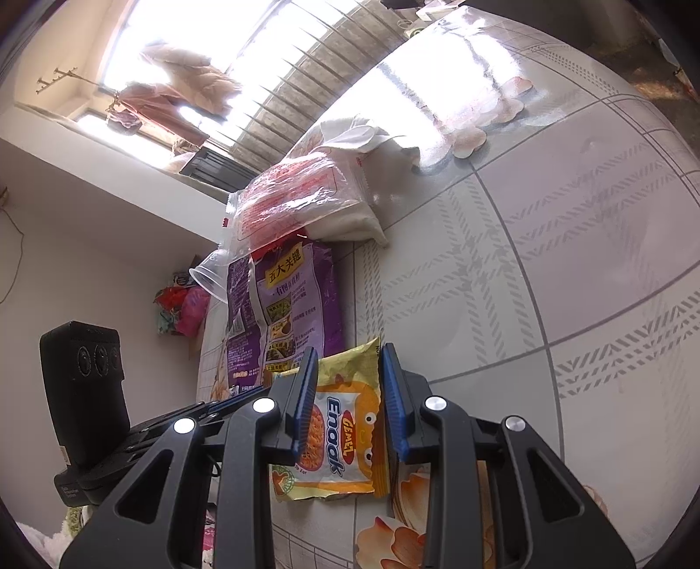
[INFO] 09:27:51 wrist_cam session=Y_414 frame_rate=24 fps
### Quick one: depth of the counter seen at (569, 263)? Reply in plain English.
The distance from the camera to the counter seen at (569, 263) is 7.5 cm.

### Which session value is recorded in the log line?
Y_414

### between the surface at (253, 452) and the surface at (497, 147) which is further from camera
Reply in plain English.
Comparing the surface at (253, 452) with the surface at (497, 147), the object at greater depth is the surface at (497, 147).

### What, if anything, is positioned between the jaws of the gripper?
A yellow and orange Enaak snack packet is between the jaws of the gripper.

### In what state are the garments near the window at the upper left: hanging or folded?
Hanging

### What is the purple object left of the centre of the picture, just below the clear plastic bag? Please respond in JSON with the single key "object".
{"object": "printed plastic package"}

